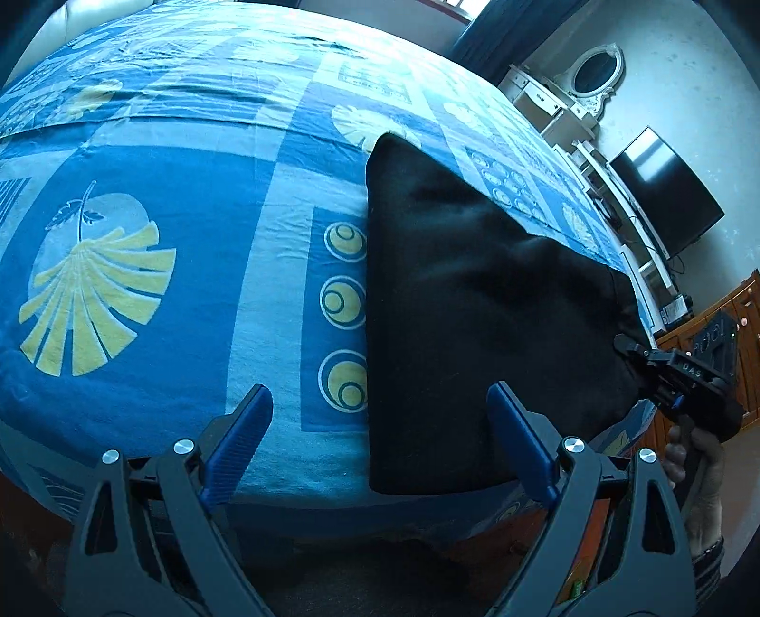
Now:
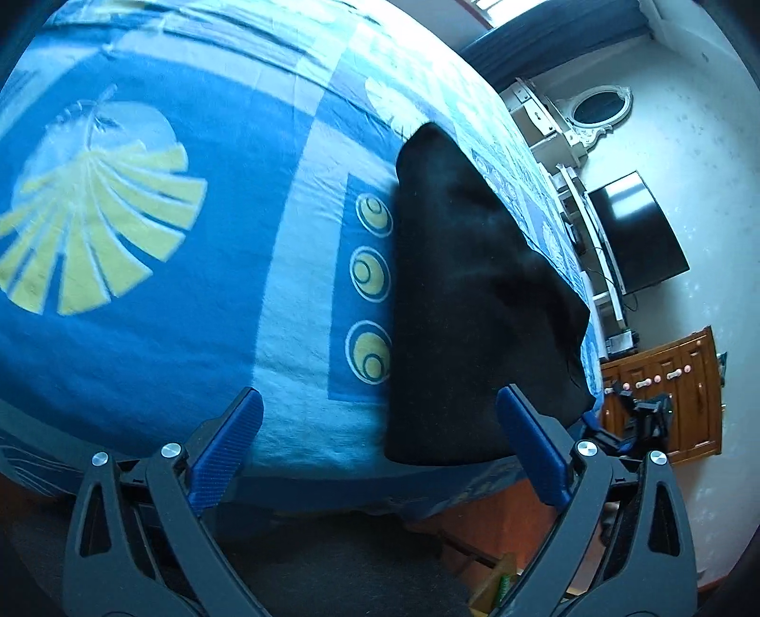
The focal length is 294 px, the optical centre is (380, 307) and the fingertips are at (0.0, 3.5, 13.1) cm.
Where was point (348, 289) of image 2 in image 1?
[318, 322]
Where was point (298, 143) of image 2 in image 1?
[259, 192]
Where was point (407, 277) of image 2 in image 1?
[377, 298]
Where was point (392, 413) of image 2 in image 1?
[371, 440]
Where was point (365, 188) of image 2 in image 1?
[333, 217]
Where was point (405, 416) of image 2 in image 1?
[389, 440]
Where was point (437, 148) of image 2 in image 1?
[393, 157]
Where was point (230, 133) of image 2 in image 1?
[195, 199]
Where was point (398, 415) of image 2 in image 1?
[376, 442]
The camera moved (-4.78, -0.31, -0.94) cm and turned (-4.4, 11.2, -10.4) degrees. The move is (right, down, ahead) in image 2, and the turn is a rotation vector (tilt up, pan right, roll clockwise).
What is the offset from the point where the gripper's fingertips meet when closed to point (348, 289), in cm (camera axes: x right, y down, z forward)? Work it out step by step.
In image 1: (318, 322)
Lens distortion: small
Corrected for the turn = (318, 322) rotated by (4.4, -11.2, 10.4) degrees = (255, 282)
Shift in x = 255 - 348 = -93 px
Pixels from centre = 255 - 380 = -125 px
Depth = (focal length * move right - pixels from centre * move ahead) / shift = (294 * (-4.78) - (-125) * (-0.94)) / (-93) = (-1405.32 - 117.5) / (-93) = -1522.82 / (-93) = 16.4 cm
Right of the camera = (x - centre x) * depth / focal length = (348 - 380) * 16.4 / 294 = -1.8 cm
Down from the camera = (y - centre y) * depth / focal length = (289 - 307) * 16.4 / 294 = -1.0 cm
From the fingertips = (right, down, depth) - fingertips = (-1.8, -1.0, 16.4) - (0.0, 3.5, 13.1) = (-1.8, -4.5, 3.3) cm
Between the fingers? no
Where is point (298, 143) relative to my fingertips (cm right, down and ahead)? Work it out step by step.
In image 1: (259, 192)
Lens distortion: noticeable, but triangulation still works here
Corrected for the turn = (259, 192) rotated by (4.4, -11.2, 10.4) degrees = (208, 123)
Shift in x = 208 - 298 = -90 px
Pixels from centre = 208 - 380 = -172 px
Depth = (focal length * move right - pixels from centre * move ahead) / shift = (294 * (-4.78) - (-172) * (-0.94)) / (-90) = (-1405.32 - 161.68) / (-90) = -1567 / (-90) = 17.4 cm
Right of the camera ~ -5.6 cm
Down from the camera ~ -11.3 cm
From the fingertips = (right, down, depth) - fingertips = (-5.6, -11.3, 17.4) - (0.0, 3.5, 13.1) = (-5.6, -14.8, 4.3) cm
Between the fingers? no
